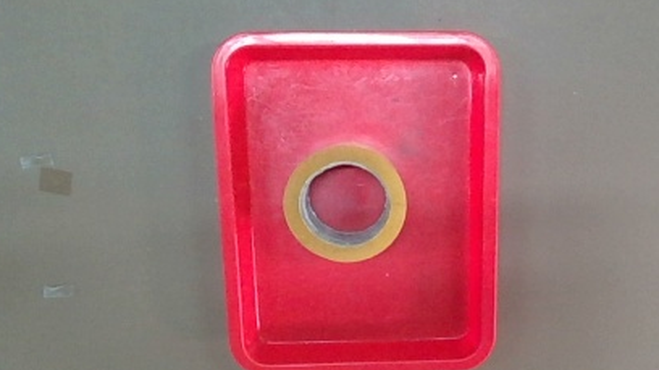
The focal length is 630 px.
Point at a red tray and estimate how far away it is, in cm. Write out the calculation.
Position in the image: (359, 136)
Opposite edges: (220, 204), (496, 204)
Apparent size = 496 - 220 = 276 px
Real size ≈ 26.4 cm
Distance = focal length * real size / apparent size = 630 * 26.4 / 276 = 60.3 cm
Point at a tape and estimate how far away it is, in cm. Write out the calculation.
Position in the image: (333, 244)
Opposite edges: (292, 230), (399, 177)
Apparent size = sqrt((399 - 292)^2 + (230 - 177)^2) = 119 px
Real size ≈ 11.3 cm
Distance = focal length * real size / apparent size = 630 * 11.3 / 119 = 59.8 cm
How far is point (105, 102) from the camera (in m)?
0.594
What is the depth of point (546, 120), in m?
0.621
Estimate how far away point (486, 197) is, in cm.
60.7
